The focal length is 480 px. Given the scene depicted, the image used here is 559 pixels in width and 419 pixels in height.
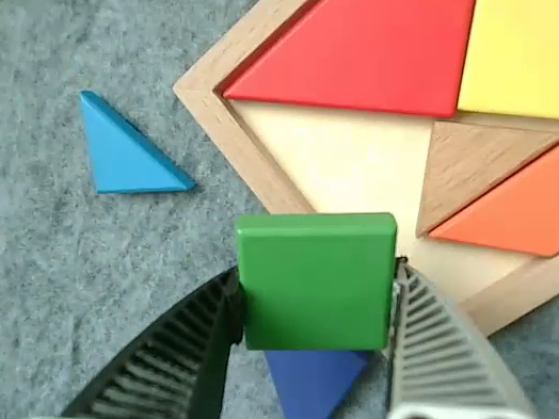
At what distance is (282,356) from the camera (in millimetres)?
163

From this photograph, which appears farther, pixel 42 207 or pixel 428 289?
pixel 42 207

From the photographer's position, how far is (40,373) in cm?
19.9

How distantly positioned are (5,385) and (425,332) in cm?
18.4

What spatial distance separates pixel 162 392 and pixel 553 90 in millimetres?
122

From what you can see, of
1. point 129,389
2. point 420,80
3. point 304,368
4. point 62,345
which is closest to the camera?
point 129,389

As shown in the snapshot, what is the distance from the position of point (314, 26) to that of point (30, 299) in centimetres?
15.0

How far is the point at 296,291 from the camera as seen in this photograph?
4.63 inches

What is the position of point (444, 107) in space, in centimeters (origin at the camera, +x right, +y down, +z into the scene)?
(4.6, -2.9, 13.6)

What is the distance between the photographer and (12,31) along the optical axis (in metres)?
0.17

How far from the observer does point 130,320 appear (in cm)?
18.5

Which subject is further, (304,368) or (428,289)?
(304,368)

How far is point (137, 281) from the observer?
0.595 ft

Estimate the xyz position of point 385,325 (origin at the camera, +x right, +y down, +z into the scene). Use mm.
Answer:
(26, 29, 119)

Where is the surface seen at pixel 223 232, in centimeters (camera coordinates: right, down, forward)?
(-2.0, 0.8, 16.9)

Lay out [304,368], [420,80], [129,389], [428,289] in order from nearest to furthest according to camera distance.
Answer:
1. [129,389]
2. [428,289]
3. [420,80]
4. [304,368]

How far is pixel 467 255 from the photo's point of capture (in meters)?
0.15

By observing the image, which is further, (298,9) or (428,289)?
(298,9)

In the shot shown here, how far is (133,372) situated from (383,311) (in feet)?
0.20

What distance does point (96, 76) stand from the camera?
0.17 metres

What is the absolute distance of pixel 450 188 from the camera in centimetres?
14.0

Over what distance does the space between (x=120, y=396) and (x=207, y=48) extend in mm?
112
